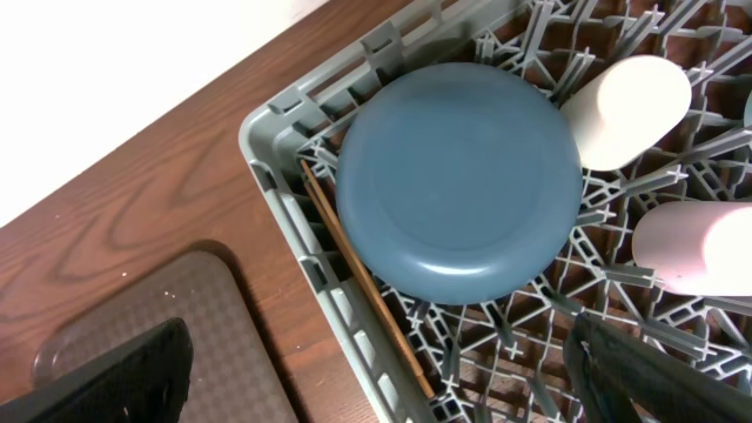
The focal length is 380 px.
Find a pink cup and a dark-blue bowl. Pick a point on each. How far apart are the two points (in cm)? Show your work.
Pink cup: at (693, 234), depth ≈ 25.0 cm
Dark-blue bowl: at (461, 176), depth ≈ 27.2 cm
Gap across the image ≈ 15.5 cm
Depth gap = 27.2 − 25.0 = 2.2 cm
Distance = √(gap across the image² + depth gap²) = √(15.5² + 2.2²) = 15.7 cm
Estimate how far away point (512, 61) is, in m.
0.363
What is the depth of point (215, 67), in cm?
44.6
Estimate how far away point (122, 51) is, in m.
0.366
